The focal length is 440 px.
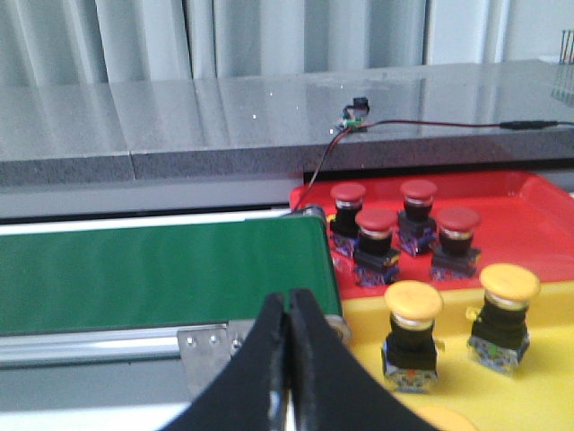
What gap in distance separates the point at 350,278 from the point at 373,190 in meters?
0.183

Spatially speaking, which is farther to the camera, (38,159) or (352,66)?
(352,66)

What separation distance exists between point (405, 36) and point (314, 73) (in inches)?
10.72

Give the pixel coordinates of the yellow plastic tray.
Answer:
(538,387)

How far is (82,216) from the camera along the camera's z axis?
0.625 metres

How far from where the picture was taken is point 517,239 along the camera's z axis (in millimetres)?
505

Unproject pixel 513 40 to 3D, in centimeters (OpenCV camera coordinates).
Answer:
(58.2, -41.7, 113.2)

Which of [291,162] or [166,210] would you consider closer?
[291,162]

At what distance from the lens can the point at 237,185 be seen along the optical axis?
23.56 inches

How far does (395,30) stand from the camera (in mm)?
1166

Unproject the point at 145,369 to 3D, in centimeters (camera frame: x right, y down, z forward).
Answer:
(-11.1, 13.1, 35.7)

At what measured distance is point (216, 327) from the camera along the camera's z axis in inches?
11.52

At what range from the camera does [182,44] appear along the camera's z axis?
1137 millimetres

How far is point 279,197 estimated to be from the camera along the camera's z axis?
2.010 feet

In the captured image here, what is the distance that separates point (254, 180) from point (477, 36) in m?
0.841

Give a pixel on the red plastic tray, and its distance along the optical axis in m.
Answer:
(529, 216), 0.549 m

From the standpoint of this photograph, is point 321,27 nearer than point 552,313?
No

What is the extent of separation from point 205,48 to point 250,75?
14.3 cm

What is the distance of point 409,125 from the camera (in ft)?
1.999
